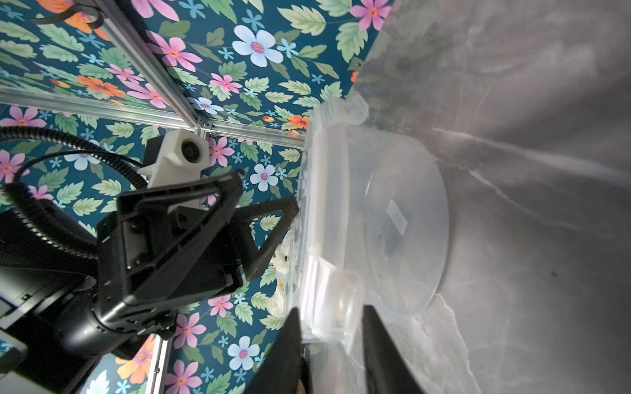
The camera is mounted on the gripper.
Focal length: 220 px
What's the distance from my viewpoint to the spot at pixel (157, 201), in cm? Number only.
13.9

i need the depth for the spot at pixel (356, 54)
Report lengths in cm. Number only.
38.3

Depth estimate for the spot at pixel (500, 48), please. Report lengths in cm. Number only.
11.4

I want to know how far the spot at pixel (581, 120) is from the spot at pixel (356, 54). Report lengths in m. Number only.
0.364

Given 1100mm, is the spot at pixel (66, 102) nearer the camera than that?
Yes

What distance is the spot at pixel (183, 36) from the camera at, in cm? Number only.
38.5

